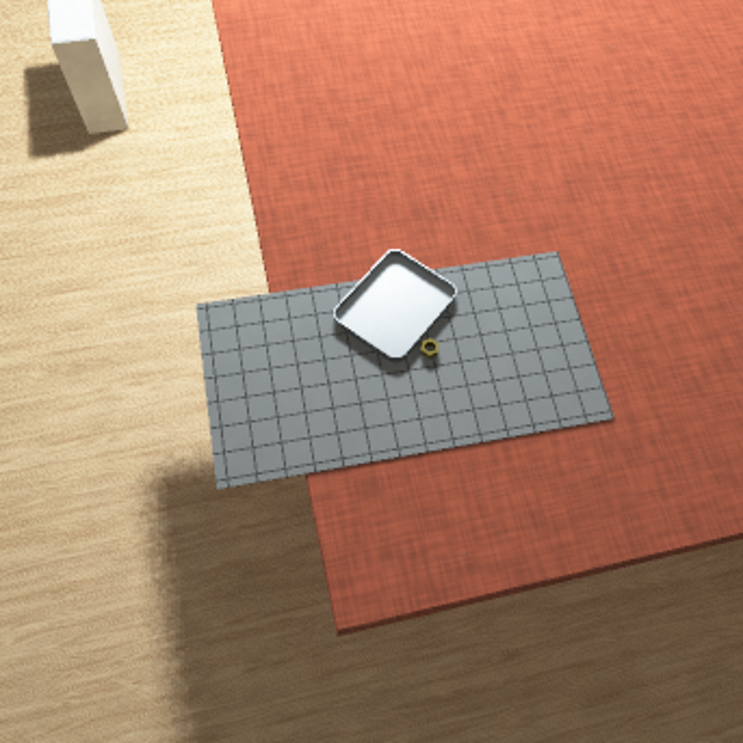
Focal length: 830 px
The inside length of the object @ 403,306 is 5 inches.
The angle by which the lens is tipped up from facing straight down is 27°.
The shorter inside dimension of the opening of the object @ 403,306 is 4 inches.
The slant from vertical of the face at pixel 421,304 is 90°.
